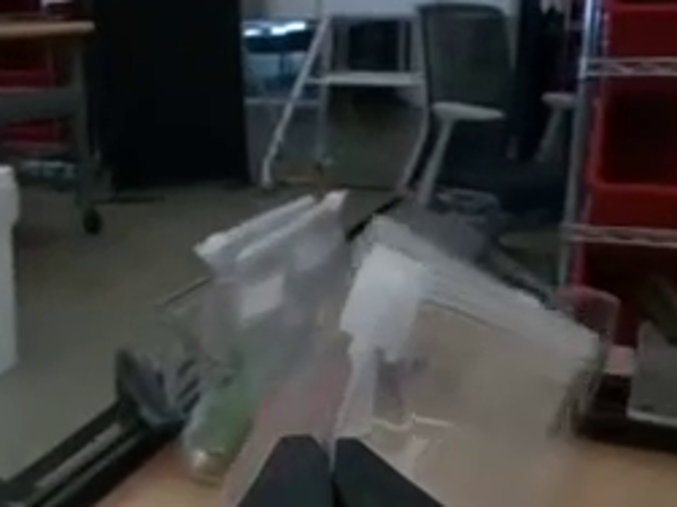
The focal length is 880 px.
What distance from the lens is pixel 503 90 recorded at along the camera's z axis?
10.096 feet

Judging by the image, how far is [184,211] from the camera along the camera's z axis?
4.509m

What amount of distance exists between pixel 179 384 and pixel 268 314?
0.076 meters

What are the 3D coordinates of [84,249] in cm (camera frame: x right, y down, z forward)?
(-114.7, -1.6, 385.7)

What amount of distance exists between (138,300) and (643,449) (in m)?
2.784

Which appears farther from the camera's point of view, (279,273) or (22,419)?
(22,419)

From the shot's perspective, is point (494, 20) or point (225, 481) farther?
point (494, 20)

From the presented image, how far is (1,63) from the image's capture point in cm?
400.8

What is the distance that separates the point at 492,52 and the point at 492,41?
39 millimetres

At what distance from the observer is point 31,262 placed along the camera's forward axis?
144.60 inches

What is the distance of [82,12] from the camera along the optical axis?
4.459 metres

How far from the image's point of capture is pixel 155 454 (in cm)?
55.7

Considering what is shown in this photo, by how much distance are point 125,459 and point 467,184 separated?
2613mm

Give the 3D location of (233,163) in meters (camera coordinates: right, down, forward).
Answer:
(-0.607, -0.501, 4.961)

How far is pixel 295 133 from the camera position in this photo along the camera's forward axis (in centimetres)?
516.8

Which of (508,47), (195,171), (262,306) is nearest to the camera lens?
(262,306)

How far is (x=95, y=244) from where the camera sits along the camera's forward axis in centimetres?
390.5

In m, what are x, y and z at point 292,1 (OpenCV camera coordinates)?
(-0.276, -1.408, 5.050)

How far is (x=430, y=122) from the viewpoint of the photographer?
3136 millimetres

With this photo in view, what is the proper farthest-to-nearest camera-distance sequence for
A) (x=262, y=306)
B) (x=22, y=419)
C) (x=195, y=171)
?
(x=195, y=171) → (x=22, y=419) → (x=262, y=306)

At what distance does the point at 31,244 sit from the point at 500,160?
2.163 metres

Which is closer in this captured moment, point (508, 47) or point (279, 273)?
point (279, 273)

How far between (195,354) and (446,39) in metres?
2.799
